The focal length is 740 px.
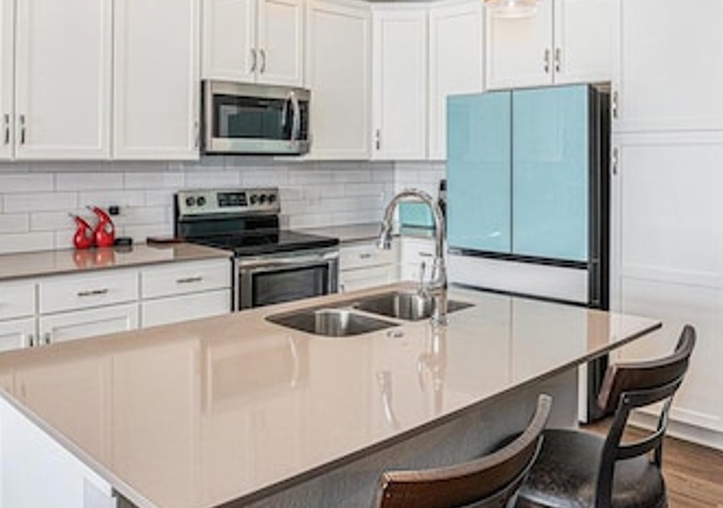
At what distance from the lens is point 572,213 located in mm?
3738

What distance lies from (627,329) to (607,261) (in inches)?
64.2

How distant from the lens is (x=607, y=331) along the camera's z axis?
7.39 feet

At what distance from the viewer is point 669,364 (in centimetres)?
173

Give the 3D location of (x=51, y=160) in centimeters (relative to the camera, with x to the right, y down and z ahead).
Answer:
(-151, -45, 349)

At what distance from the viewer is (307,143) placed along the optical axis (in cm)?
433

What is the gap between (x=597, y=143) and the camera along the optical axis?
3706 millimetres

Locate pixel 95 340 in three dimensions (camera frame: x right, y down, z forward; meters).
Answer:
(-0.71, 0.23, 1.96)

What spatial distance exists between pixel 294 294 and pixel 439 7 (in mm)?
2021

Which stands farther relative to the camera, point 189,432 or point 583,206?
point 583,206

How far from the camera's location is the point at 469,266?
421 cm

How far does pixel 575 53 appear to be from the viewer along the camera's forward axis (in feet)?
13.0

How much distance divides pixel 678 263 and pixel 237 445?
2.87m

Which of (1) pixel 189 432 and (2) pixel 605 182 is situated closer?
(1) pixel 189 432

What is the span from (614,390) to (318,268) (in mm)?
2620

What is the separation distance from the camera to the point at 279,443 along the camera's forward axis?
4.35 feet

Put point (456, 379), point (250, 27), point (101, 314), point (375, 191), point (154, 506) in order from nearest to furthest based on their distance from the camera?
point (154, 506) → point (456, 379) → point (101, 314) → point (250, 27) → point (375, 191)

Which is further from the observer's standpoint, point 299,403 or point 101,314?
point 101,314

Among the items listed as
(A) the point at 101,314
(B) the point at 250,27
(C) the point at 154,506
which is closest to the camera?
(C) the point at 154,506

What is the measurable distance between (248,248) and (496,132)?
1.46 meters

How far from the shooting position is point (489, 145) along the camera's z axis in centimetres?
401

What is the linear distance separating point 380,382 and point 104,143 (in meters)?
2.39

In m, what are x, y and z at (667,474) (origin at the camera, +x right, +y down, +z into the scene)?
(1.31, 0.93, 3.34)
